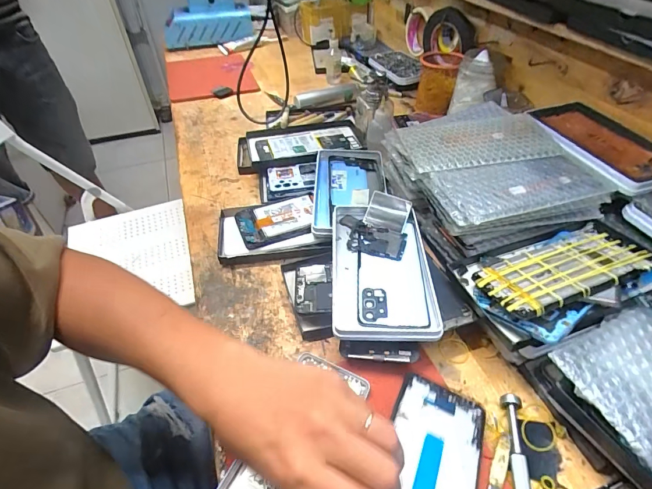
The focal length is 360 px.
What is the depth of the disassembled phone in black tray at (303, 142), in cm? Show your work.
Edge pixels: (247, 152), (355, 133)
Physical span ≈ 19.0 cm
Span in the image = √((355 - 247)² + (152 - 133)²) = 110 px
Depth = focal length · physical span / span in the image = 360 · 19.0 / 110 = 62.2 cm
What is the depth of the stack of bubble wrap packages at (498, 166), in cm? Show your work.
Edge pixels: (404, 196), (598, 174)
Physical span ≈ 23.6 cm
Span in the image = √((598 - 404)² + (196 - 174)²) = 195 px
Depth = focal length · physical span / span in the image = 360 · 23.6 / 195 = 43.6 cm
